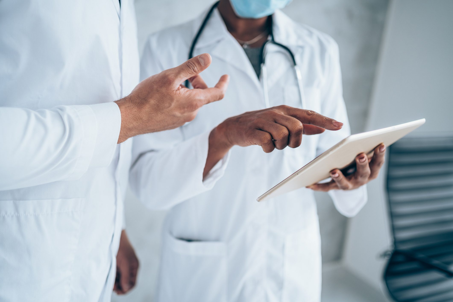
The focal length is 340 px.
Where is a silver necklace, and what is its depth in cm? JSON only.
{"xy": [252, 41], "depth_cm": 75.9}
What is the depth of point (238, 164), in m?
0.684
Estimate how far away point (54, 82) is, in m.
0.479
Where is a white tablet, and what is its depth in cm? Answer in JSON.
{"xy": [340, 156], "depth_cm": 48.9}
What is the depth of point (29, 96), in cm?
46.8
